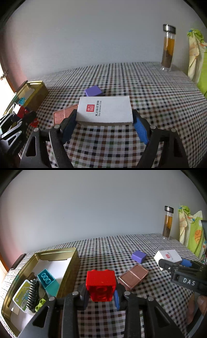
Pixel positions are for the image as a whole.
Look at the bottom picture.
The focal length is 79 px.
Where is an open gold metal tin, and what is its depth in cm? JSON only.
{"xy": [76, 260], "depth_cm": 20.5}
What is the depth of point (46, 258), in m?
0.250
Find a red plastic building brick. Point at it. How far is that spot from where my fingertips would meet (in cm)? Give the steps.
Where the fingertips would meet: pixel (101, 278), depth ≈ 13.1 cm
Red plastic building brick: pixel (101, 285), depth ≈ 7.6 cm
Forward = object depth - fingertip depth = 7.6 - 13.1 = -5.5 cm
Right of the fingertips ≈ 0.0 cm
Down from the fingertips ≈ -0.8 cm
Straight-line distance = √(forward² + right² + down²) = √((-5.5)² + 0.0² + (-0.8)²) = 5.6 cm
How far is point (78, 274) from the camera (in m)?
0.206
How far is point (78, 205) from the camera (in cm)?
30.5
